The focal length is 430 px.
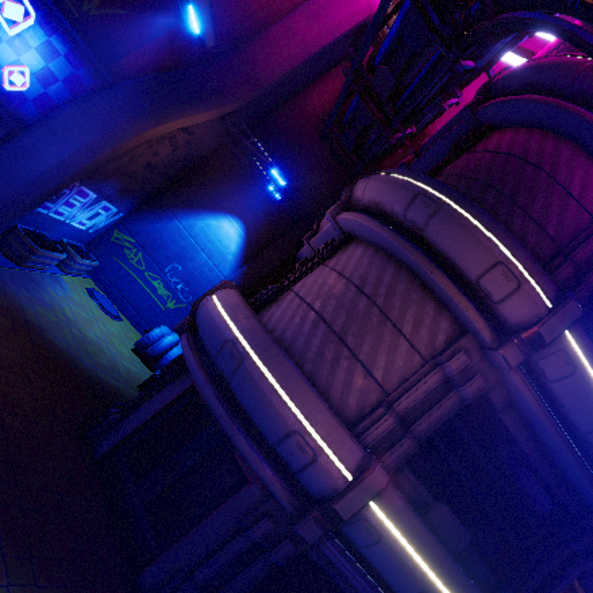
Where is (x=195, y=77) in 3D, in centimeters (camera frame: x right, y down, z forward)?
(-321, -714, 1572)

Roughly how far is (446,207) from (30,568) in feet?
29.0

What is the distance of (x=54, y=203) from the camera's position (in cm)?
1521

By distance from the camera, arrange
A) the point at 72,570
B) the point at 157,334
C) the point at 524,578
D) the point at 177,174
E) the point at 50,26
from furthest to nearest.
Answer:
the point at 177,174 > the point at 157,334 > the point at 50,26 > the point at 524,578 > the point at 72,570

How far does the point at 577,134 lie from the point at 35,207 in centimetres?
1432

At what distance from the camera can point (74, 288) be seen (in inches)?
690

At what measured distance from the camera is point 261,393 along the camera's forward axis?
24.3 feet

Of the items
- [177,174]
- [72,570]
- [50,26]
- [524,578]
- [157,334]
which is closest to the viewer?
[72,570]

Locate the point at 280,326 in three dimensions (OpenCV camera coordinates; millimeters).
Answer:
(-294, 682, 9336)

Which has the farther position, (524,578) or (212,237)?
(212,237)

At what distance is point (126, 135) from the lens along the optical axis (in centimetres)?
1388

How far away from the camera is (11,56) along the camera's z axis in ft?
45.5

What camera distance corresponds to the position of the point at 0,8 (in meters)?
13.8

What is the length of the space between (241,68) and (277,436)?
46.1 feet

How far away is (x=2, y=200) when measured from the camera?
13087 millimetres

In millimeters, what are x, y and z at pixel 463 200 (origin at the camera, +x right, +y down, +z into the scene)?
(3249, -1810, 8177)

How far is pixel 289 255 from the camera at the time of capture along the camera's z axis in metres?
20.7

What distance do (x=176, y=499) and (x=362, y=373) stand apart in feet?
14.7

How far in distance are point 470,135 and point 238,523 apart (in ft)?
34.6

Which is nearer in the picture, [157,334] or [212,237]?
[157,334]

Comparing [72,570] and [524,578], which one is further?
[524,578]

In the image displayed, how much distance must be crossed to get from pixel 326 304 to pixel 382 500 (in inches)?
158

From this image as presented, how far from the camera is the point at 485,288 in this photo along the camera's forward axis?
25.0 ft
